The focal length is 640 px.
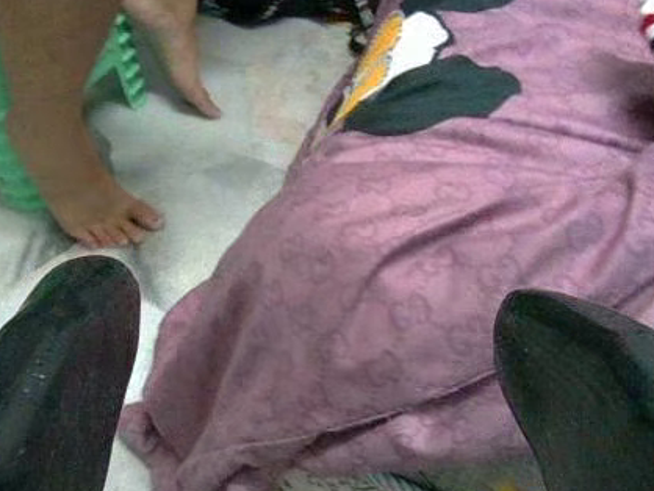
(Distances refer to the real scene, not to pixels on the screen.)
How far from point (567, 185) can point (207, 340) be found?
0.712ft

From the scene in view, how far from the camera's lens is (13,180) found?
812 millimetres

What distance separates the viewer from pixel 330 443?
26.4 cm

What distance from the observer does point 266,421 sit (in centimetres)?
27.8

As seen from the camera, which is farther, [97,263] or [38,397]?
[97,263]

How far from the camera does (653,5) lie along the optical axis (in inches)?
12.69

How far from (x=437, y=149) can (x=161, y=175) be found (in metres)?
0.671

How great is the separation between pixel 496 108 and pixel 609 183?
10.0 cm

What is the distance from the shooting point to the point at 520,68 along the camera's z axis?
377 millimetres

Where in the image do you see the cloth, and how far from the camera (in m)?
(401, 308), 0.241 m

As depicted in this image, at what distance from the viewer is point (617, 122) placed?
32.8 cm

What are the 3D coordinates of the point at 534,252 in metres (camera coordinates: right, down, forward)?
(0.074, 0.003, 0.234)

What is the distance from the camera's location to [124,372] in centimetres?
9.6

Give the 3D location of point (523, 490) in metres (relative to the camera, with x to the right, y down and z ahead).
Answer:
(0.078, 0.098, 0.257)

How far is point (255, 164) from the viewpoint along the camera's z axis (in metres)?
0.936

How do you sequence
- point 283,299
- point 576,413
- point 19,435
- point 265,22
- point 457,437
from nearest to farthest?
point 19,435 < point 576,413 < point 457,437 < point 283,299 < point 265,22

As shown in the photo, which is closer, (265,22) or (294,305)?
(294,305)

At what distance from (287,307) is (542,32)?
0.854ft
